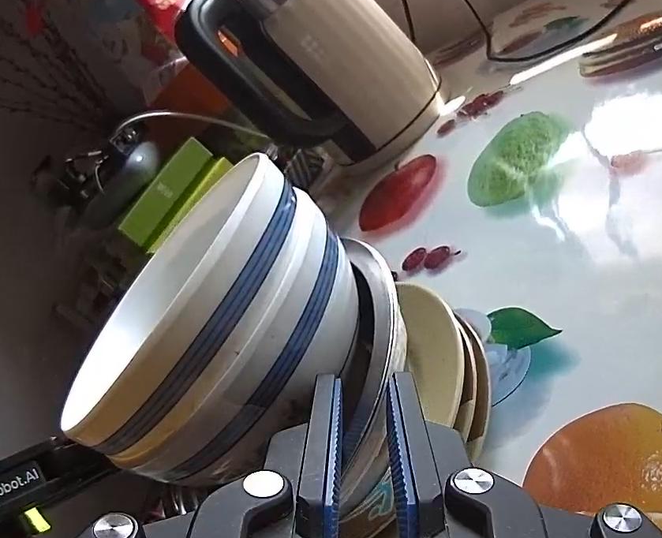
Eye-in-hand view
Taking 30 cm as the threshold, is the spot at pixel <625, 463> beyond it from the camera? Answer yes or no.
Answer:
no
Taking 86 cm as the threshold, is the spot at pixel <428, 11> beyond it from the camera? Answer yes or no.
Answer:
no
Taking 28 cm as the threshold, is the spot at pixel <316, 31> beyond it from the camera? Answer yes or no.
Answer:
yes
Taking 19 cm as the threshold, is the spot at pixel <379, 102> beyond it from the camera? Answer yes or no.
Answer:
yes
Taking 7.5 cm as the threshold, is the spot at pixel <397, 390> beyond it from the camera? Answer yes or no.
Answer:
yes
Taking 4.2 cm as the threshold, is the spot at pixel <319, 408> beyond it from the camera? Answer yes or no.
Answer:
yes
